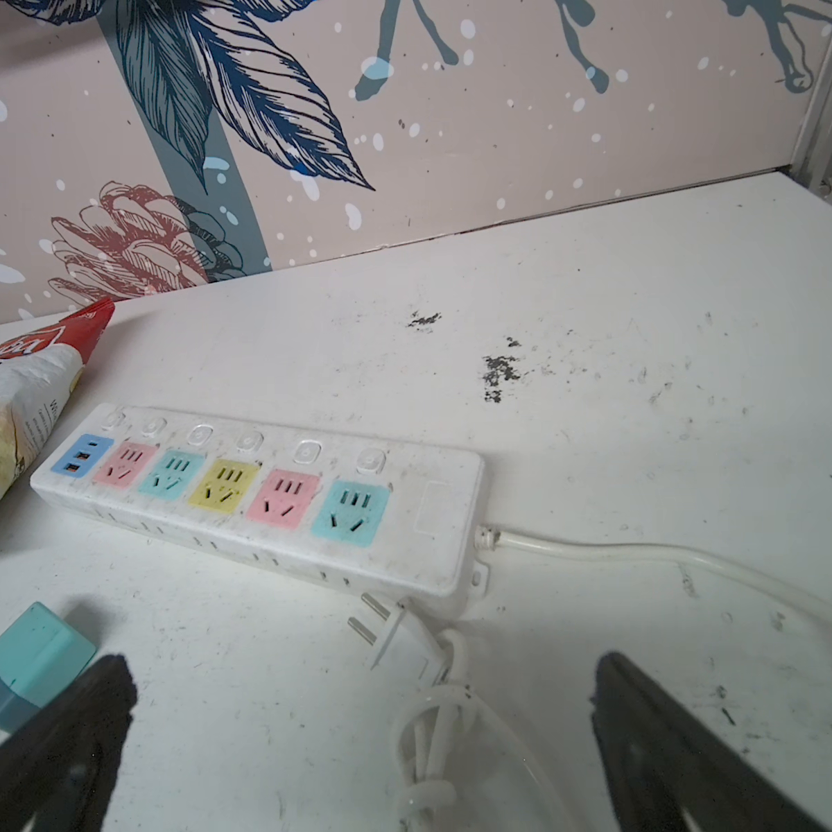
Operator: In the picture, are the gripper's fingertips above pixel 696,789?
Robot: yes
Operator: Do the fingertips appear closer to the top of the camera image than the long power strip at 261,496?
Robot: no
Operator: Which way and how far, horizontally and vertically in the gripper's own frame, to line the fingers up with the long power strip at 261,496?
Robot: left: 2.1 inches, down: 2.9 inches
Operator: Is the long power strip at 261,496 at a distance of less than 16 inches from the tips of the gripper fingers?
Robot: yes
